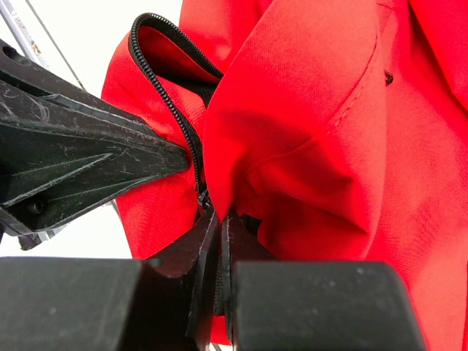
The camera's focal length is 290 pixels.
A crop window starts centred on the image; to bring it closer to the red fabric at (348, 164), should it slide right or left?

Right.

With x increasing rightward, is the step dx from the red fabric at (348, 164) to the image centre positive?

No.

